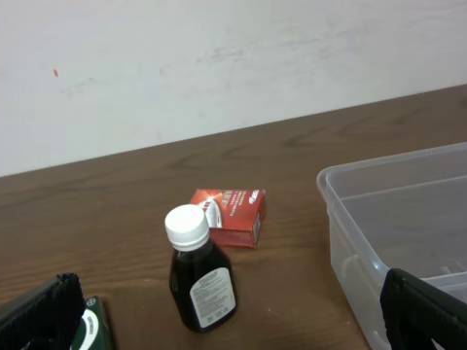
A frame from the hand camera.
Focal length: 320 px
The sideways direction that takes the gripper toward the white cap near column 186, row 220 is left.
On the horizontal axis of the image, the gripper is positioned relative to the red box near column 233, row 207 on the left.
